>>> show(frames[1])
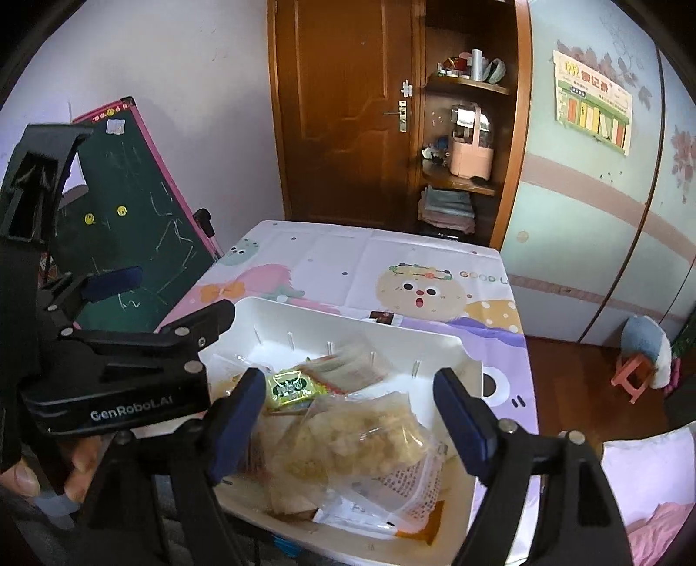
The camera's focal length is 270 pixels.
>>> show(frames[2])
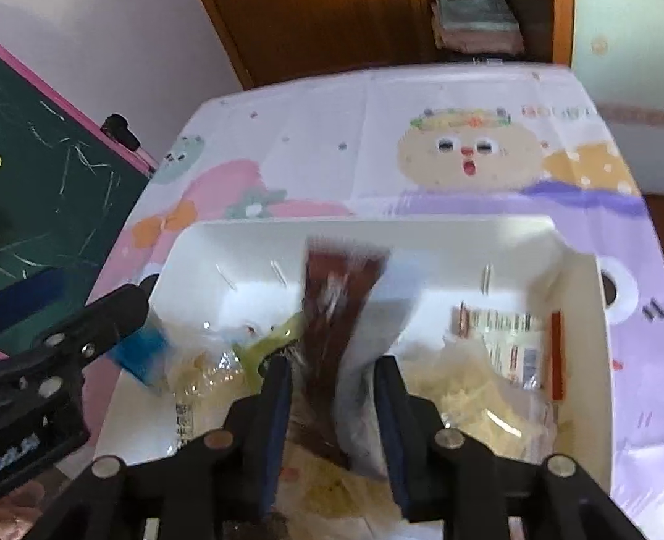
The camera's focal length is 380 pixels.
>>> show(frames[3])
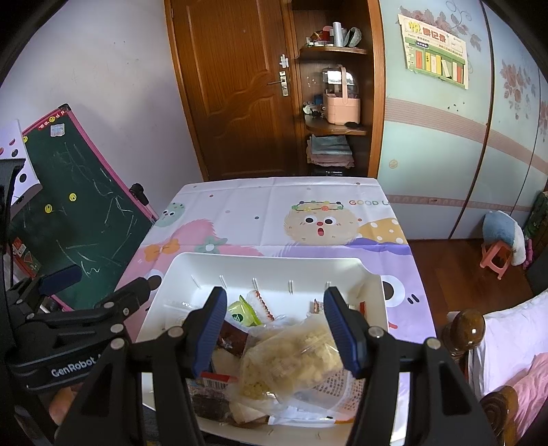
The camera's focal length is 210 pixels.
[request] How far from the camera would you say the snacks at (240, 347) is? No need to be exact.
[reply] around 223mm
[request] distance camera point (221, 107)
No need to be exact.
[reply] around 1331mm
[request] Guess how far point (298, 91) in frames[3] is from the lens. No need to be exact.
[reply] around 1194mm
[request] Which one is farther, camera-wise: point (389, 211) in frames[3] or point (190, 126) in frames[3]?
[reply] point (190, 126) in frames[3]
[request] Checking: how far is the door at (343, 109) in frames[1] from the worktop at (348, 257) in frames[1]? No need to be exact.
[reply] around 1217mm
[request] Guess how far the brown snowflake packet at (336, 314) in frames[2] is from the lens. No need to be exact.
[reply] around 115mm
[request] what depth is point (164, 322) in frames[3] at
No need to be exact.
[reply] around 264mm
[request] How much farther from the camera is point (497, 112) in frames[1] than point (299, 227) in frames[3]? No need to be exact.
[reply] 265mm
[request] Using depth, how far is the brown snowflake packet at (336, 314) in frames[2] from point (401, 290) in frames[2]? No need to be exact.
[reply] around 21mm
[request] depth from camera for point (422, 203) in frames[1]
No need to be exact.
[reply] around 1280mm
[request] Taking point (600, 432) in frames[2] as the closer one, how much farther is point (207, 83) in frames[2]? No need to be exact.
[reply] around 1240mm
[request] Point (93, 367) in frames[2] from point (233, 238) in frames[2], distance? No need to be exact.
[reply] around 243mm
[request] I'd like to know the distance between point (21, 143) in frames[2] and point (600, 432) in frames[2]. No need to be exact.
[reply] around 871mm
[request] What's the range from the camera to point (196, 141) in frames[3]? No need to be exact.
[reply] around 1524mm
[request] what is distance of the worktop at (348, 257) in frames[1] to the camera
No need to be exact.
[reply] around 565mm
